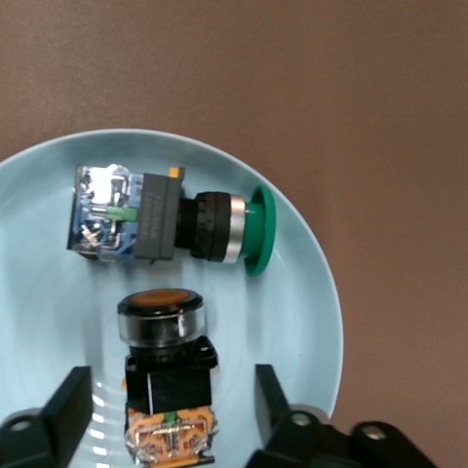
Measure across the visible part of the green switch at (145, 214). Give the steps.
Real size ≈ 7.8 cm
Opposite edges: (73, 207), (275, 227)
Size in pixels = √((275 − 73)² + (227 − 207)²) = 203 px
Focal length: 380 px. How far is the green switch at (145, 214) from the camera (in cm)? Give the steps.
Depth = focal length × real size / size in pixels = 380 × 7.8 / 203 = 14.6 cm
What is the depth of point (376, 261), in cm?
18.8
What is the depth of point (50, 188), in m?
0.16
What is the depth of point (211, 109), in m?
0.17
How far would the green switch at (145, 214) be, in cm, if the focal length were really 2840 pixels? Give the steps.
Depth = focal length × real size / size in pixels = 2840 × 7.8 / 203 = 109.1 cm
